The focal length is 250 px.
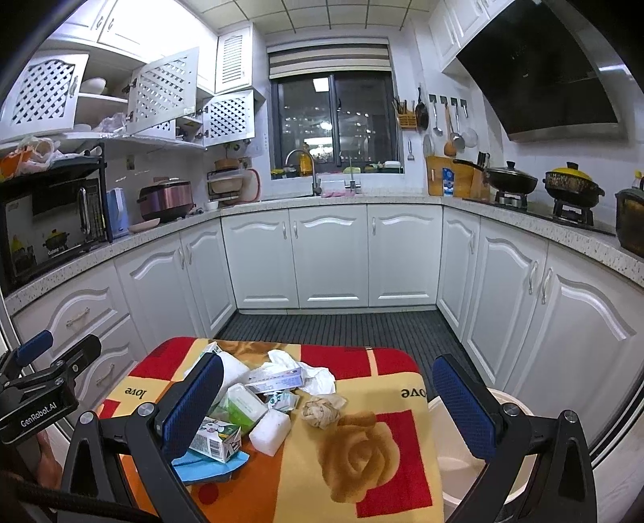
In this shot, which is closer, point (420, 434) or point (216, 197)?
point (420, 434)

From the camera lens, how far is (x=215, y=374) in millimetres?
99

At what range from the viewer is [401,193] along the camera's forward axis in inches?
70.52

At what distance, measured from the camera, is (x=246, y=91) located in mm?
1319

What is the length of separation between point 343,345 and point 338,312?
34.7 centimetres

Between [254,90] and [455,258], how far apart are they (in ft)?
5.844

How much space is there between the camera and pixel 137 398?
33.9 cm

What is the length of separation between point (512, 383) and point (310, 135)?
2173 millimetres

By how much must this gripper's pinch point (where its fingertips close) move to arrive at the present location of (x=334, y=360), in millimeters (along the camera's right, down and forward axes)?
(18, 102, 320)

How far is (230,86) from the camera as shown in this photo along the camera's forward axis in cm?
126.8

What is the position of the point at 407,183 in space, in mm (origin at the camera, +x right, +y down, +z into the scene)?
(665, -819, 1777)

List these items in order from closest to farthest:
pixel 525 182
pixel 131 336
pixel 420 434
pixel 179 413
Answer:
pixel 179 413
pixel 420 434
pixel 131 336
pixel 525 182

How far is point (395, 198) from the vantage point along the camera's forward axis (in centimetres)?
132.5

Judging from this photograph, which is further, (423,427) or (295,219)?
(295,219)

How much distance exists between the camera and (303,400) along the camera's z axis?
0.360 meters

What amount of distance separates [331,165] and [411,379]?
193.1 cm

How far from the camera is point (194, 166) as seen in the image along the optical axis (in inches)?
64.25

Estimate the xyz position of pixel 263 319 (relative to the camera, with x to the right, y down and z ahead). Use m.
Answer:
(-0.409, 0.226, 1.642)

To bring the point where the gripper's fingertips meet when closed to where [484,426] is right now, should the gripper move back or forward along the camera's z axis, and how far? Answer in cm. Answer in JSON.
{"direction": "back", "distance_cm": 6.7}

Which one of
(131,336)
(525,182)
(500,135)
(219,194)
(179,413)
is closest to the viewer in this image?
(179,413)

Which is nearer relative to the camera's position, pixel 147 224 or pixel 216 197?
pixel 147 224

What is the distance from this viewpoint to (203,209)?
153.4 cm

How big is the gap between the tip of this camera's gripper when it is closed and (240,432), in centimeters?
22.5

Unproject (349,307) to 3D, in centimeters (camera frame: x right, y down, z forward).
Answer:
(16.6, 13.7, 162.4)

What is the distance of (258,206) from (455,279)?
121.8cm

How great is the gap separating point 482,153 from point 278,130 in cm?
163.0

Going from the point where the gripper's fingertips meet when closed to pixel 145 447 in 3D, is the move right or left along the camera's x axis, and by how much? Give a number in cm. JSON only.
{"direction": "left", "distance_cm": 5.3}
